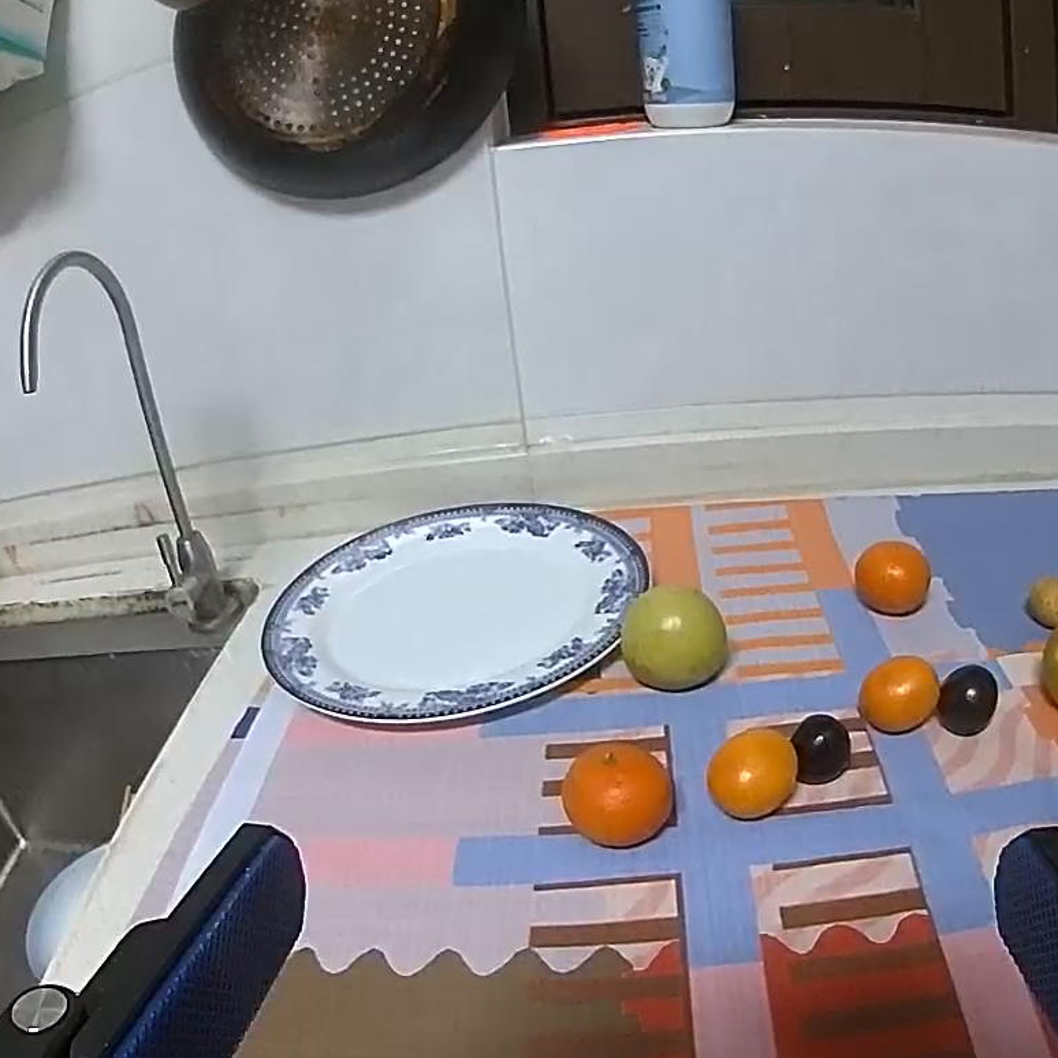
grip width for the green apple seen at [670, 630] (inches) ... 1.9
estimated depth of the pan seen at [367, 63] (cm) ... 38.9
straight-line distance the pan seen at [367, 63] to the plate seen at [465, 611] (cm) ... 32.6
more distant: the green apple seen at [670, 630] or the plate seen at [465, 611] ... plate
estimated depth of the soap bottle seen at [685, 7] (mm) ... 421
